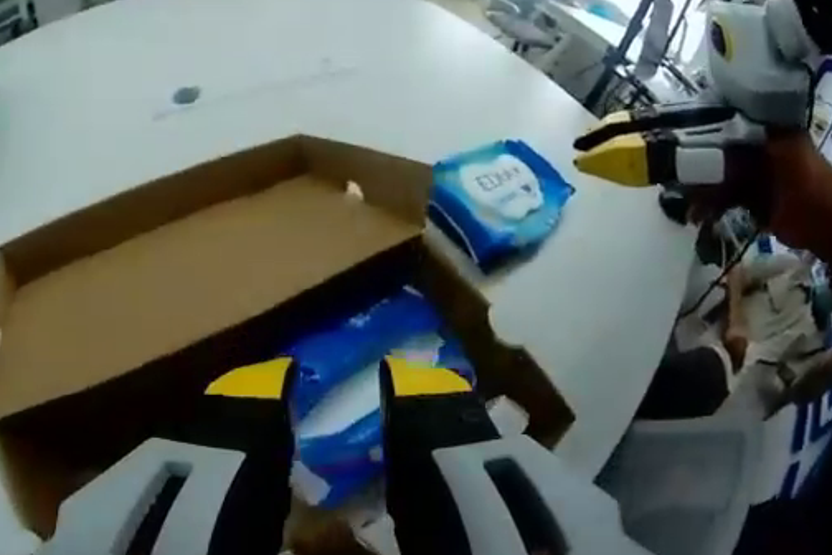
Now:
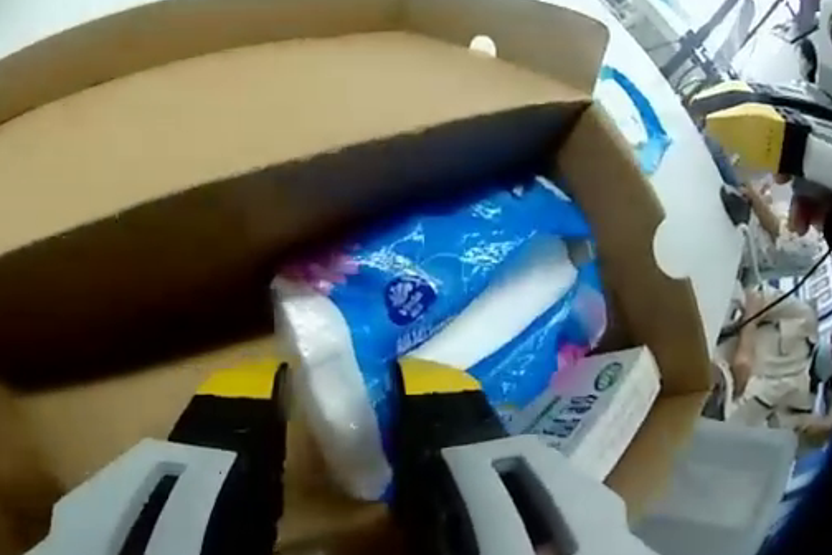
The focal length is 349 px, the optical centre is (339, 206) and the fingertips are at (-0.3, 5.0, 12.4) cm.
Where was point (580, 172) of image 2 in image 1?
[428, 280]
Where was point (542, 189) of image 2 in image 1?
[406, 295]
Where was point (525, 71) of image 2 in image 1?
[382, 214]
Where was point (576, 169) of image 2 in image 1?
[426, 278]
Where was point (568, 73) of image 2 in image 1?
[408, 213]
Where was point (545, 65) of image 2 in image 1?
[394, 207]
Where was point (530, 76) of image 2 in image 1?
[385, 219]
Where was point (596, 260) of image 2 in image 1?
[457, 337]
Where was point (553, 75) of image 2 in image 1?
[399, 216]
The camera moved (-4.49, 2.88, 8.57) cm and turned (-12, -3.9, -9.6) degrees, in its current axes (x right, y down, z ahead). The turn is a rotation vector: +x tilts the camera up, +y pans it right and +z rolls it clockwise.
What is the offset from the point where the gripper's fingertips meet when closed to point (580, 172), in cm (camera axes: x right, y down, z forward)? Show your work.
Same point in image 1: (428, 280)
Lens distortion: too large to triangulate
Estimated depth ≈ 13.2 cm
Right of the camera ≈ 11.0 cm
Down from the camera ≈ -1.6 cm
Offset = (right, down, depth) − fingertips = (11.0, -1.6, 13.2) − (-0.3, 5.0, 12.4) = (11.3, -6.6, 0.8) cm
Is that point where the fingertips would close? no
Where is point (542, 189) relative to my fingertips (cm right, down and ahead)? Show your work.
Same point in image 1: (406, 295)
Lens distortion: too large to triangulate
Estimated depth ≈ 13.7 cm
Right of the camera ≈ 9.0 cm
Down from the camera ≈ -0.8 cm
Offset = (right, down, depth) − fingertips = (9.0, -0.8, 13.7) − (-0.3, 5.0, 12.4) = (9.3, -5.8, 1.3) cm
Is that point where the fingertips would close? no
